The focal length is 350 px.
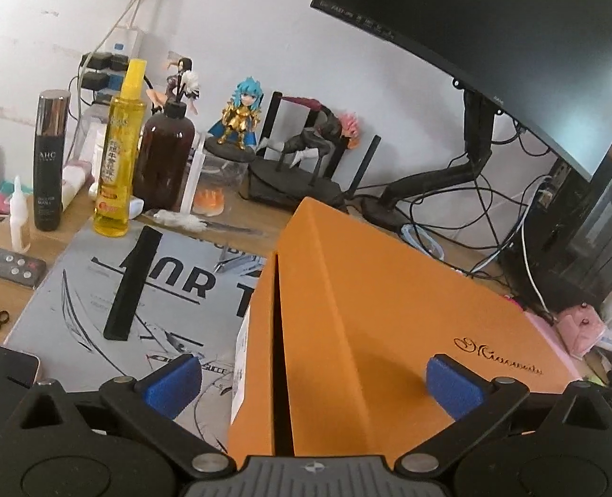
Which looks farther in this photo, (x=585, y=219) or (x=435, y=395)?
(x=585, y=219)

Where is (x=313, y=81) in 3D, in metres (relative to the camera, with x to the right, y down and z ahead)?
(0.012, -0.322, 0.625)

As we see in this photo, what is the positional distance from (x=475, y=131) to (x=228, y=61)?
48.5cm

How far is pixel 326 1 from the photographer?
1.110 feet

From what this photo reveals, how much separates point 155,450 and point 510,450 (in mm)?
71

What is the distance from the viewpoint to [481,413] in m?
0.069

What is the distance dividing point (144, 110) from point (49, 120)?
10.4 centimetres

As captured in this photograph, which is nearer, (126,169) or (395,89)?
(126,169)

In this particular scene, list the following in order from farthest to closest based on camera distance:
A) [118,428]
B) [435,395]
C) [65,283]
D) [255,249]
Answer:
[255,249], [65,283], [435,395], [118,428]

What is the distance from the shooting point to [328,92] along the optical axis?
25.14 inches

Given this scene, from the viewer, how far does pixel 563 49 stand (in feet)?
1.183

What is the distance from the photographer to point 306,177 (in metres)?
0.674

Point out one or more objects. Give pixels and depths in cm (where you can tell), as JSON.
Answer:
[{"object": "large orange box", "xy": [354, 312], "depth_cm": 15.2}, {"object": "printed desk mat", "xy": [98, 319], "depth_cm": 27.9}, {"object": "remote", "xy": [11, 267]}]

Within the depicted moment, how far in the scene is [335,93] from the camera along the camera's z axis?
639 mm

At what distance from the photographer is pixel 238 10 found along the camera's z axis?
0.534 meters

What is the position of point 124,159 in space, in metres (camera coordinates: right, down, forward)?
(-0.189, -0.095, 0.325)

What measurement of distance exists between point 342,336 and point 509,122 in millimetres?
763

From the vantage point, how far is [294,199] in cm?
60.4
